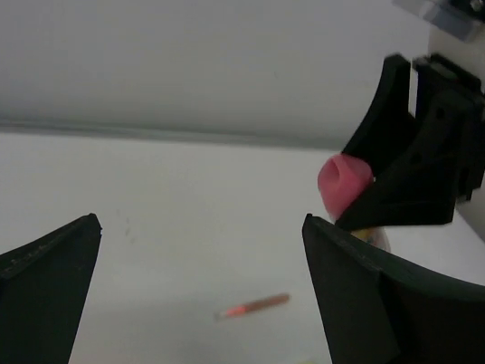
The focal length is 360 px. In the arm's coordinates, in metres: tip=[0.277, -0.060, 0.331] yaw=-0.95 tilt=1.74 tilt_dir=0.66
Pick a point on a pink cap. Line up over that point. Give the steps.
Pink cap: at (346, 175)
Where the gripper would land: below the image
Offset right in the image ≈ 0.116 m
Offset up in the image ≈ 0.102 m
Image right, in the arm's axes = (cos(yaw), sin(yaw)) = (cos(-0.95), sin(-0.95)) = (0.582, -0.813)
Image up, in the arm's axes = (-sin(yaw), cos(yaw)) = (0.813, 0.582)
Move = offset right × image right + offset up × image up = 0.116 × (0.582, -0.813) + 0.102 × (0.813, 0.582) = (0.150, -0.035) m
Goal = tip + move = (0.277, -0.060) + (0.150, -0.035) = (0.427, -0.095) m
Length of the move = √(0.150² + (-0.035)²) = 0.154 m
Already lined up (within 0.02 m)? 0.154 ≥ 0.02, so no
